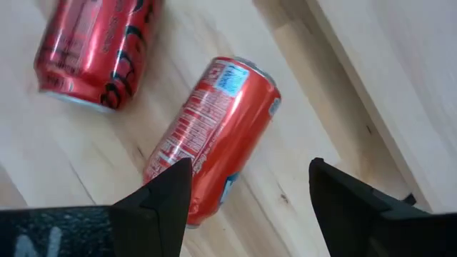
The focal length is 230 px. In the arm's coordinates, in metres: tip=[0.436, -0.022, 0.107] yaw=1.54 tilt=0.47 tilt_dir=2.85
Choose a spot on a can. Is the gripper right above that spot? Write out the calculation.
Can: pixel (216, 128)
Going straight down, the gripper lands at: (238, 163)
Error right in the image ≈ -0.015 m
Error up in the image ≈ 0.023 m
Image right, in the arm's axes = (cos(yaw), sin(yaw)) = (cos(1.54), sin(1.54)) = (0.031, 1.000)
Image up, in the arm's axes = (-sin(yaw), cos(yaw)) = (-1.000, 0.031)
Move = error right × image right + error up × image up = -0.015 × (0.031, 1.000) + 0.023 × (-1.000, 0.031) = (-0.023, -0.014) m
Goal = tip + move = (0.436, -0.022) + (-0.023, -0.014) = (0.413, -0.036) m
Distance to move = √((-0.023)² + (-0.014)²) = 0.027 m
Lined up (within 0.02 m)? 0.027 ≥ 0.02, so no
